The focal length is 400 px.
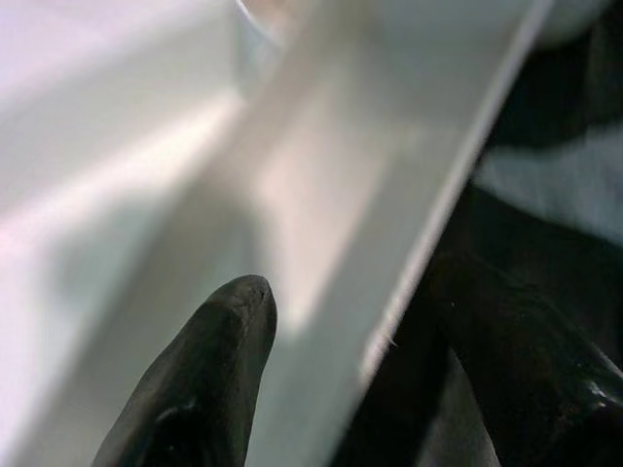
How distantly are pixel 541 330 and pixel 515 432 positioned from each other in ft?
0.058

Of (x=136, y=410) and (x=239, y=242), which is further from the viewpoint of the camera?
(x=239, y=242)

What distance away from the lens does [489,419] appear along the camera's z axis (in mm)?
73

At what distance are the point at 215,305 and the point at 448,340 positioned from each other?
5.3 centimetres

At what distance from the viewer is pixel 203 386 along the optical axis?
0.200 ft

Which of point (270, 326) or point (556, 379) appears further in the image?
point (270, 326)

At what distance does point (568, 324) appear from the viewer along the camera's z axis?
0.064m

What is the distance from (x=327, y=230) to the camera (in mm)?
147

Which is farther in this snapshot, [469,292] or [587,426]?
[469,292]

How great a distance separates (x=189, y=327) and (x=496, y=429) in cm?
5.8

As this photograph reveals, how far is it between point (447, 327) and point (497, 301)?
1.8 cm

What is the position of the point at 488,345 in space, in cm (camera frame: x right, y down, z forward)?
(3.2, 2.1, 7.3)

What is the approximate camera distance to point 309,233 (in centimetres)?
14.8

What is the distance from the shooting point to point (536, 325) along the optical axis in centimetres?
6.5

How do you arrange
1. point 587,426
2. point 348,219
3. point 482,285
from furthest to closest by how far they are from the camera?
point 348,219
point 482,285
point 587,426

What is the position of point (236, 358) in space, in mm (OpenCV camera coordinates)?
(-14, 22, 69)

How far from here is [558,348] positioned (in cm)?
6.1

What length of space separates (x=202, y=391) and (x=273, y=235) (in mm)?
92

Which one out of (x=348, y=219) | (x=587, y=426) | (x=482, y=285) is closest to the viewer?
(x=587, y=426)

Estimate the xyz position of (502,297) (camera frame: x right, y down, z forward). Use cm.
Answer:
(3.5, 1.2, 7.4)

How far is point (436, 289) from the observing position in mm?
92

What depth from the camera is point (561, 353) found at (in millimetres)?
60

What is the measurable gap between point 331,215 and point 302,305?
37 millimetres
